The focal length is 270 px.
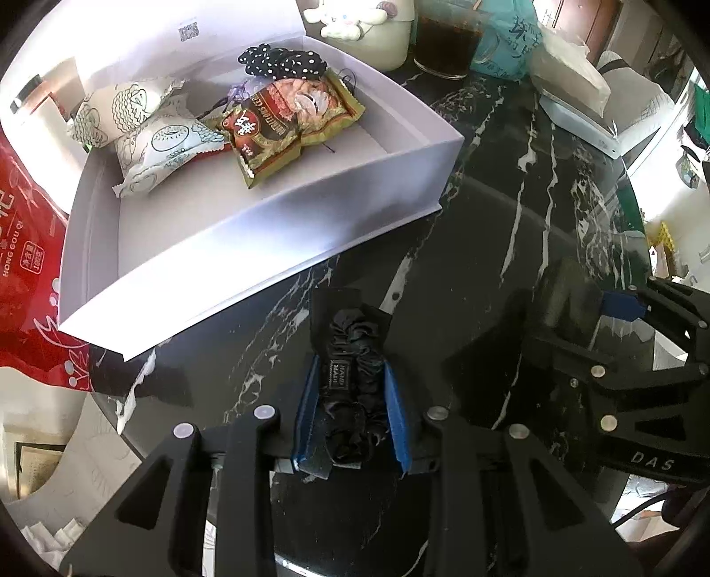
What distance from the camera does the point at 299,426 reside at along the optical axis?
0.071 metres

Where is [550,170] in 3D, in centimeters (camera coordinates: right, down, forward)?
(22.7, -14.3, 22.4)

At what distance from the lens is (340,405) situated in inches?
3.83

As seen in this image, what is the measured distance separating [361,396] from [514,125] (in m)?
0.368

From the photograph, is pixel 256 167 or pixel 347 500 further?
pixel 256 167

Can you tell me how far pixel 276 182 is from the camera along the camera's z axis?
192 millimetres

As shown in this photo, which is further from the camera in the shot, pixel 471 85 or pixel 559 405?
pixel 471 85

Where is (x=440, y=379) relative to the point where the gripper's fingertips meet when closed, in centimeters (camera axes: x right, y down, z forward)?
(5.1, 1.2, 1.3)

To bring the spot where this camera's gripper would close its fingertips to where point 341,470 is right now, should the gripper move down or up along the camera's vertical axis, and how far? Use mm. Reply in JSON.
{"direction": "down", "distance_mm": 58}

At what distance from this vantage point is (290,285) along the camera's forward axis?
165 millimetres

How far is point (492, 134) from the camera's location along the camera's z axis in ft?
0.791

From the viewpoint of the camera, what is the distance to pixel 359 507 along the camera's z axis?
113 mm

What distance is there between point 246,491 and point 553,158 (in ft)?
1.287

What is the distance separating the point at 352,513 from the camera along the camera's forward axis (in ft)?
0.368

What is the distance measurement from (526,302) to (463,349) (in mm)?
62

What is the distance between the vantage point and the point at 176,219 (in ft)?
0.597

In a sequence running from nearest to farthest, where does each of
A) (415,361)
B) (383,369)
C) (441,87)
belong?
(383,369), (415,361), (441,87)

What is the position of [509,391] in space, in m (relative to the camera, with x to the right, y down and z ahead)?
(0.097, 0.058, 0.139)

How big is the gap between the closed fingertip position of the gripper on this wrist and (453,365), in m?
0.062

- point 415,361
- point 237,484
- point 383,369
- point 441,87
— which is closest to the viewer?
point 237,484

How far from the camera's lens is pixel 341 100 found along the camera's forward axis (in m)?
0.188

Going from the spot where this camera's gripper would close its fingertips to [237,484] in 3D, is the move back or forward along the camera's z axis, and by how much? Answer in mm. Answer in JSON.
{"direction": "back", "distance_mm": 85}

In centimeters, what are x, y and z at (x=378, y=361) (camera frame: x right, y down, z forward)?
(1.1, 2.7, 10.8)

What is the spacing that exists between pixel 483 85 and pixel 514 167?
9.25 inches

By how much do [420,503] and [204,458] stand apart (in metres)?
0.117

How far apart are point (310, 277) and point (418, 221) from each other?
86 millimetres

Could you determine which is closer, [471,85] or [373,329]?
[373,329]
